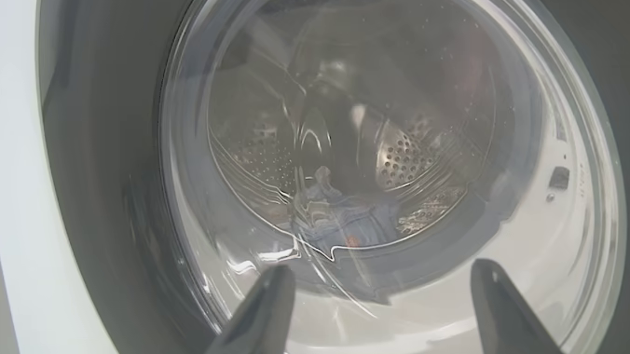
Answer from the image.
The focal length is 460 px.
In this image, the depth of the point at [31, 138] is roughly 39.6 cm.
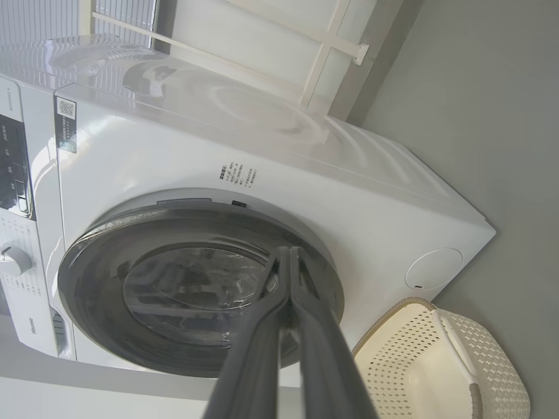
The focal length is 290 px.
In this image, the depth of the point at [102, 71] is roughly 44.6 cm.
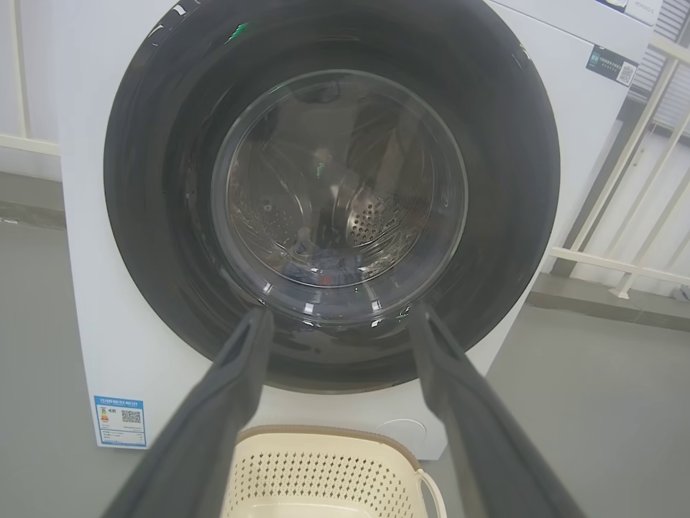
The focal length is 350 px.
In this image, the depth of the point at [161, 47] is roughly 30.5 cm.
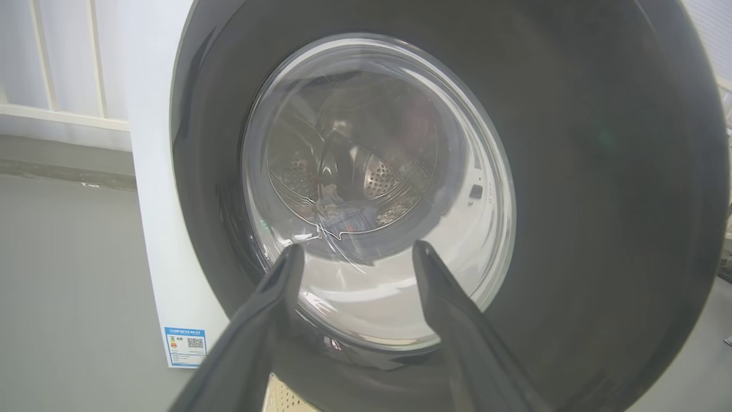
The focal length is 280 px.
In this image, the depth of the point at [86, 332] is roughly 53.7 cm.
